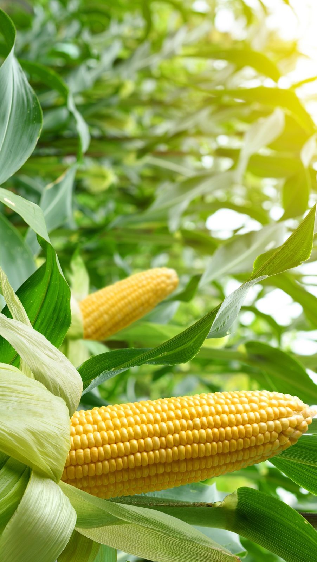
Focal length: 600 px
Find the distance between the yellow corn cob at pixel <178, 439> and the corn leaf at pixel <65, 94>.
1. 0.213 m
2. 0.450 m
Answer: 2.
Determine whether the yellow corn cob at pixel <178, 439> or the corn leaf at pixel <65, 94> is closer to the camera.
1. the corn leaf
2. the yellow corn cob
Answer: 2.
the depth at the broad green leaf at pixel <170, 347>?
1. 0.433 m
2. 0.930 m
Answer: 1.
